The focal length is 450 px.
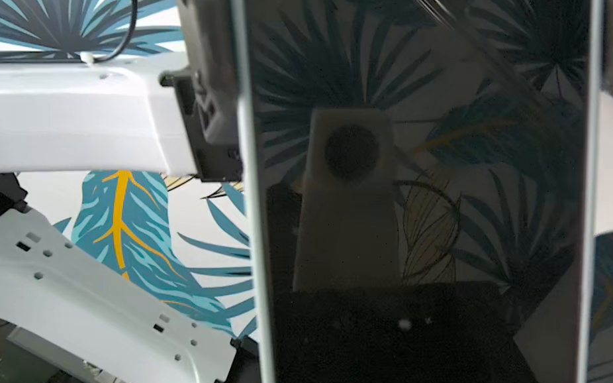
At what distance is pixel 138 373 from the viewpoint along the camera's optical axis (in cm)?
37.1

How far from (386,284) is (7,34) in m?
0.685

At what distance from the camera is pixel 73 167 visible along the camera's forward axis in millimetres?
295

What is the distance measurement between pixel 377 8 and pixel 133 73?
203 mm

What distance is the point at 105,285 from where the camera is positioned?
378 millimetres

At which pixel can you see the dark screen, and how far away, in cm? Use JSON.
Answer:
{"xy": [418, 195], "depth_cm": 8.9}

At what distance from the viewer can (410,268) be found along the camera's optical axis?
0.292 feet

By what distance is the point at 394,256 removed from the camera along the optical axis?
0.089 meters

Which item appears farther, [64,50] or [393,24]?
[64,50]

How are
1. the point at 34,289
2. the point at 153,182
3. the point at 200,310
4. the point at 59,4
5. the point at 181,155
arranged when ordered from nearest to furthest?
1. the point at 181,155
2. the point at 34,289
3. the point at 59,4
4. the point at 153,182
5. the point at 200,310

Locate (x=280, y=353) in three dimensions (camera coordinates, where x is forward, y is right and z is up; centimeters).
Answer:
(9.4, -0.5, -3.2)

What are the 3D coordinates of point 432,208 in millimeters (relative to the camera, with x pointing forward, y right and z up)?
(88, 26, -3)

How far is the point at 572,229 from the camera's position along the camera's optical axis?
0.084 m

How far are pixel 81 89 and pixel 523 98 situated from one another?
0.244 metres

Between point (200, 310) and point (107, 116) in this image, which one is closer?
point (107, 116)

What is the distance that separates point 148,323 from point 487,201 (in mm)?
342

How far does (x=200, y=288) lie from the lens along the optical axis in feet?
2.522

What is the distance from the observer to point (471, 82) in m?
0.093
